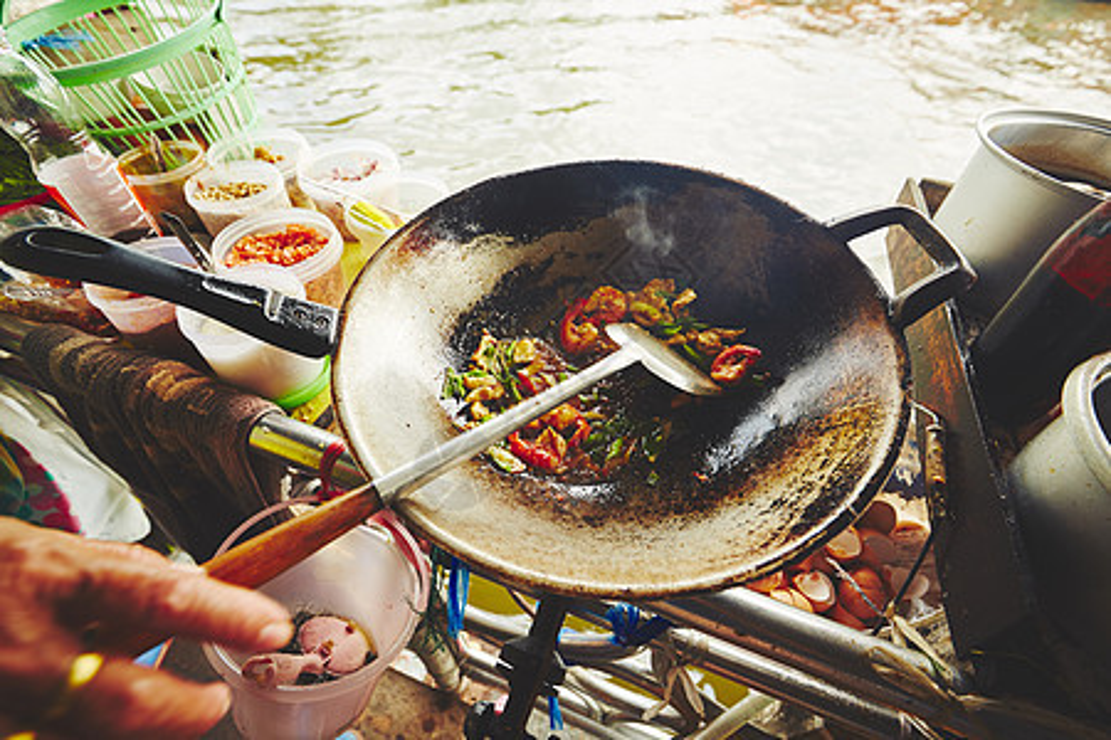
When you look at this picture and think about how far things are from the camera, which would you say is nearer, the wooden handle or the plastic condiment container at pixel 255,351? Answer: wooden handle
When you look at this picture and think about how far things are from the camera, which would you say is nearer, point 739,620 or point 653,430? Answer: point 739,620
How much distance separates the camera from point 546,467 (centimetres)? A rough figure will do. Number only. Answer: 44
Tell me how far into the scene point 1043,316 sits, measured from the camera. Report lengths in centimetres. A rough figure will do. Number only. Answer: 44
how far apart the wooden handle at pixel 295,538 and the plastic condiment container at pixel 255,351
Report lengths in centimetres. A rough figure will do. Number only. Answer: 24
